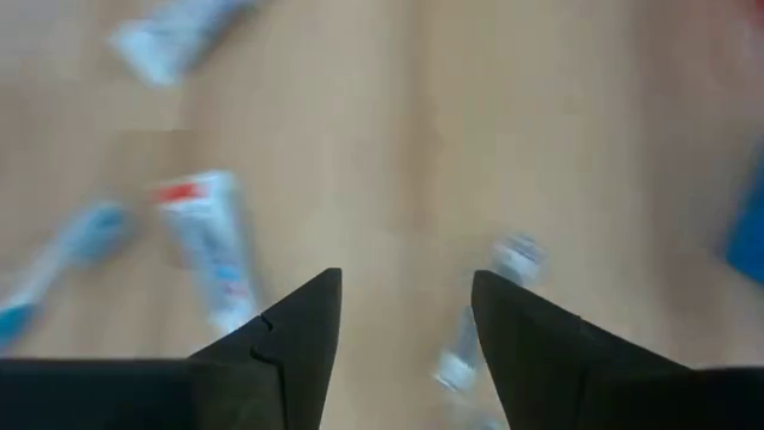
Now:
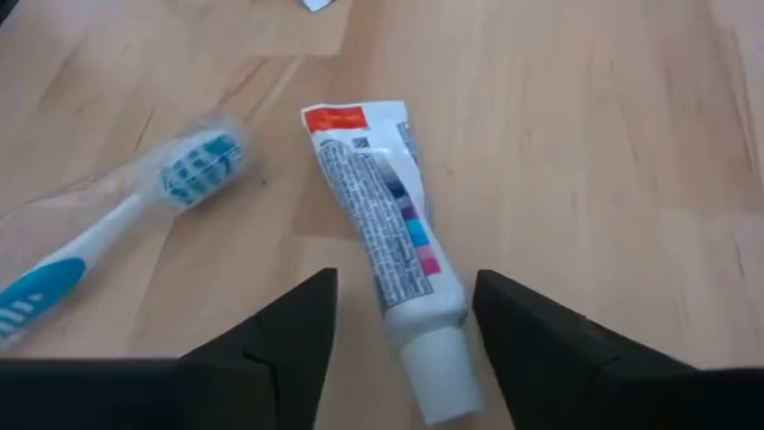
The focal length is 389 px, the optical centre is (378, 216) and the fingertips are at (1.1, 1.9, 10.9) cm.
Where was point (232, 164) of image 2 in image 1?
[117, 231]
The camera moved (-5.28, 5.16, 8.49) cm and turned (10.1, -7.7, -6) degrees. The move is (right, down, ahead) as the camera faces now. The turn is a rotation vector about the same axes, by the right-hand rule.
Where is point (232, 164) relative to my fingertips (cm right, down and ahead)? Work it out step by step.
Match in image 1: (117, 231)
Lens distortion: small
Without the rotation = (117, 231) rotated by (-10.1, 7.7, 6) degrees = (180, 274)
Parallax in y = 274 − 164 = 110 px
Pixels from centre = 274 − 216 = 58 px
Depth = (focal length × move down − pixels from centre × move ahead) / parallax = (389 × 5.16 − 58 × 8.49) / 110 = (2007.24 − 492.42) / 110 = 1514.82 / 110 = 13.8 cm
Right of the camera = (x − centre x) × depth / focal length = (232 − 378) × 13.8 / 389 = -5.2 cm
Down from the camera = (y − centre y) × depth / focal length = (164 − 216) × 13.8 / 389 = -1.8 cm
From the fingertips = (right, down, depth) − fingertips = (-5.2, -1.8, 13.8) − (1.1, 1.9, 10.9) = (-6.3, -3.7, 2.9) cm
Between the fingers? no
